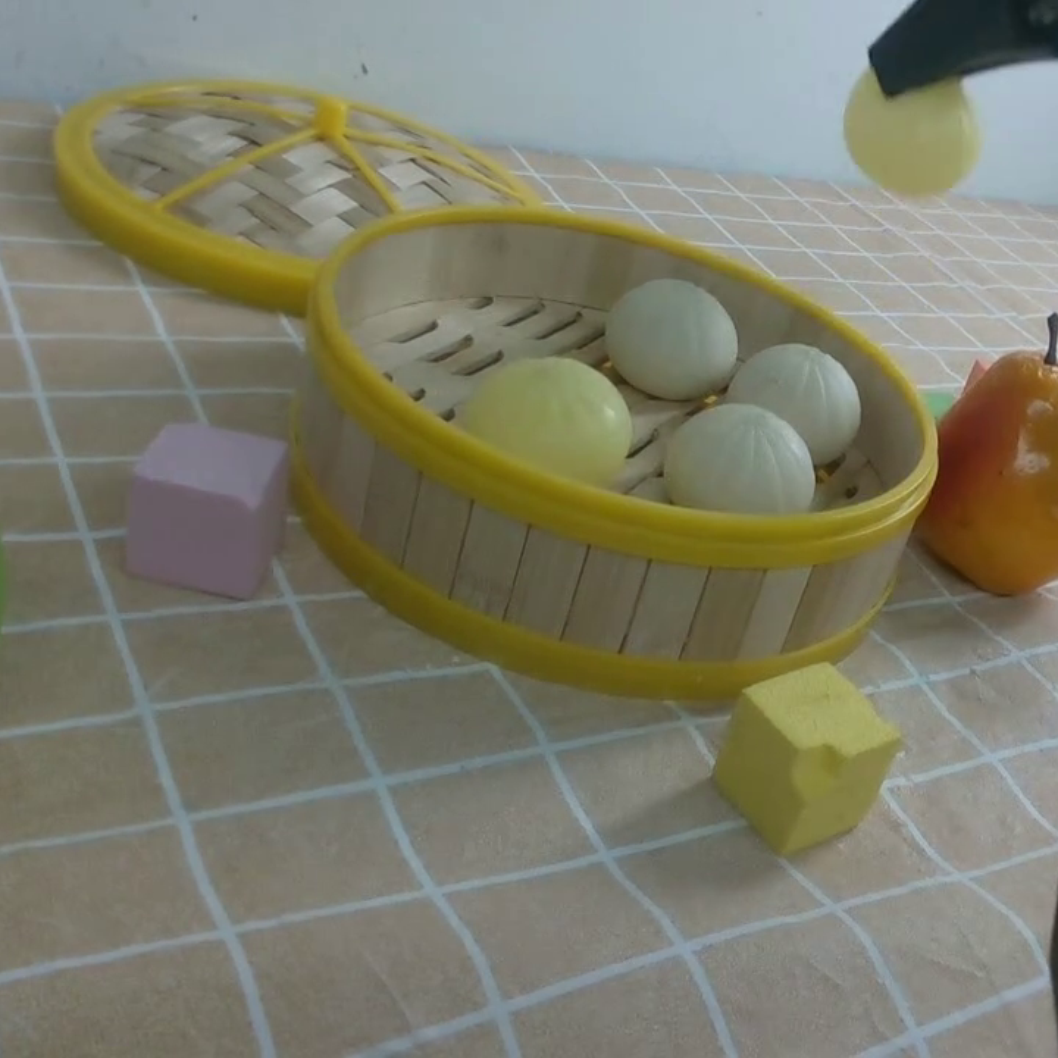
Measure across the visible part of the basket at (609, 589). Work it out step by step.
Actual size: about 19.7 cm
Edges: (310, 360), (901, 557)
Size in the image = sqrt((901 - 310)^2 + (557 - 360)^2) = 623 px
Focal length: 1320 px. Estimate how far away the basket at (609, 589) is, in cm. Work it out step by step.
Depth = focal length * actual size / size in the image = 1320 * 19.7 / 623 = 41.7 cm
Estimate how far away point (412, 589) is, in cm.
39.6
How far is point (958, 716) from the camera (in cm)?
44.7
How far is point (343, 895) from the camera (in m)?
0.310
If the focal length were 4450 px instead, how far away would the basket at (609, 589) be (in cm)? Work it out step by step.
Depth = focal length * actual size / size in the image = 4450 * 19.7 / 623 = 140.7 cm
